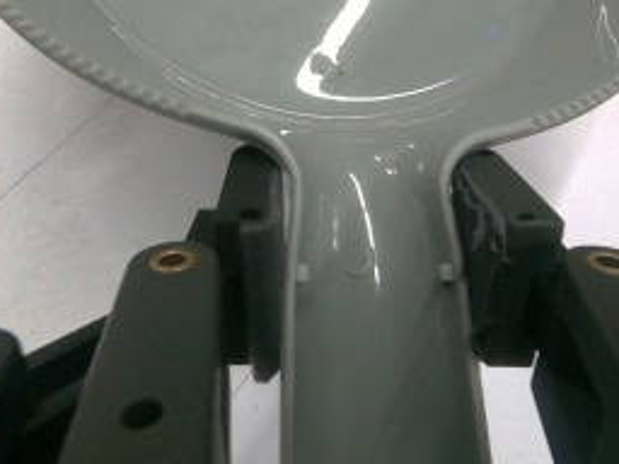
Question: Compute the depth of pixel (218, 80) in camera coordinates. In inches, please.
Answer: ~4.6 inches

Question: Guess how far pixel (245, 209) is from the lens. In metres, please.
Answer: ~0.085 metres

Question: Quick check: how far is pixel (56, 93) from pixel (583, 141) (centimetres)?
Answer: ~19.6 centimetres

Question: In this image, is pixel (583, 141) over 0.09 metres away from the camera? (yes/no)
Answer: yes

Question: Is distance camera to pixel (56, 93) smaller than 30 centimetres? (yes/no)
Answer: yes

